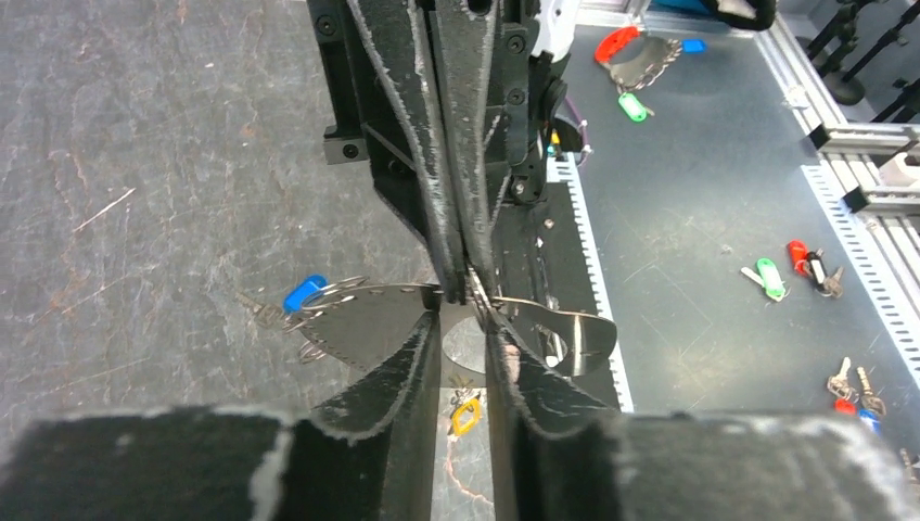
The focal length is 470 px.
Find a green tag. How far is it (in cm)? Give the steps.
Location: (768, 270)
Edge pixels: (764, 258), (777, 297)
Apparent span = √((777 − 764)² + (297 − 258)²) = 41 px
Actual span ≈ 4.9 cm
Distance = focal length × actual span ÷ apparent span = 470 × 4.9 ÷ 41 = 56.2 cm
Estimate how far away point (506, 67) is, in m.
0.16
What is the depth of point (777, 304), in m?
0.53
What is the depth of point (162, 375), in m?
0.41
